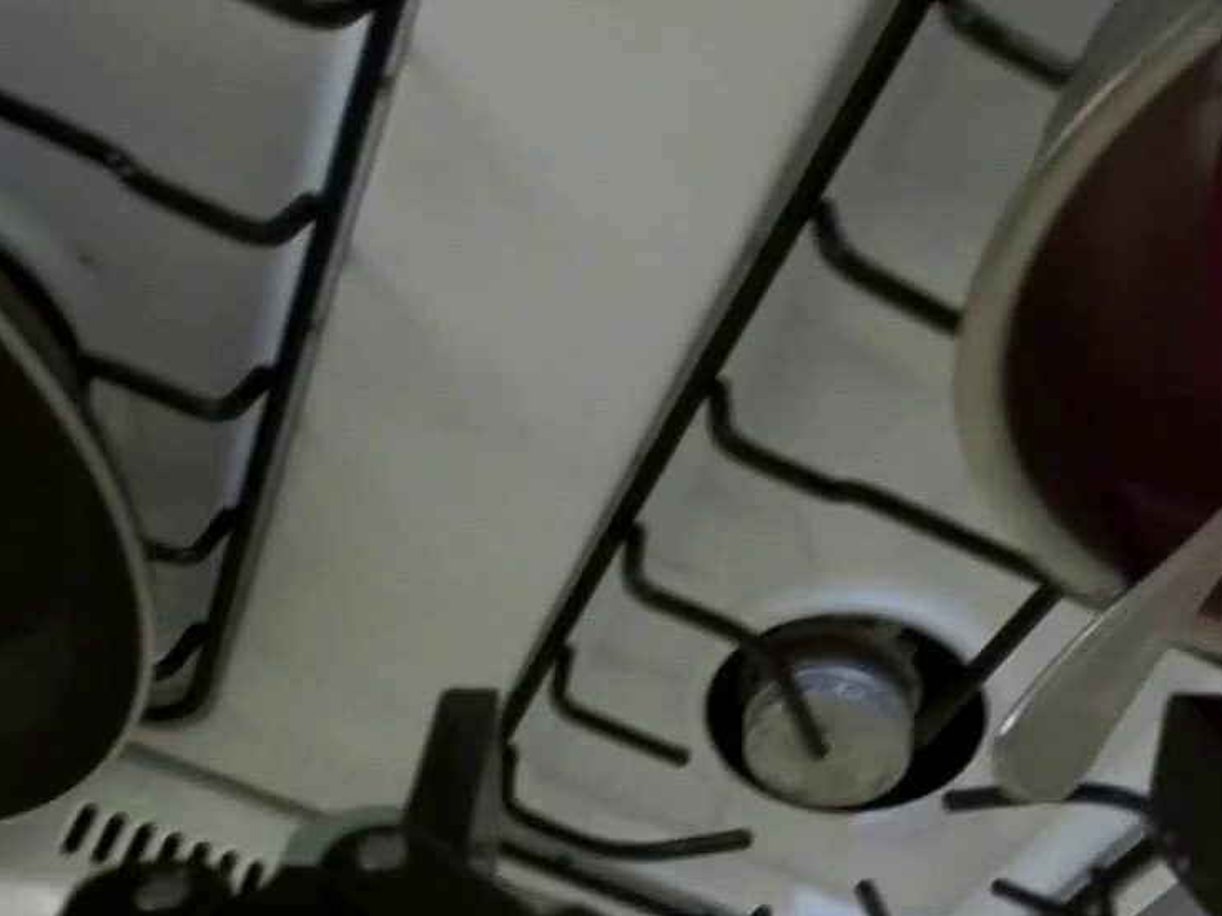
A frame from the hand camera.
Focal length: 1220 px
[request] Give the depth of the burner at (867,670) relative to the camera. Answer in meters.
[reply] 0.423 m.
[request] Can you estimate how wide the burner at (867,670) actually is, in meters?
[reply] 0.096 m.
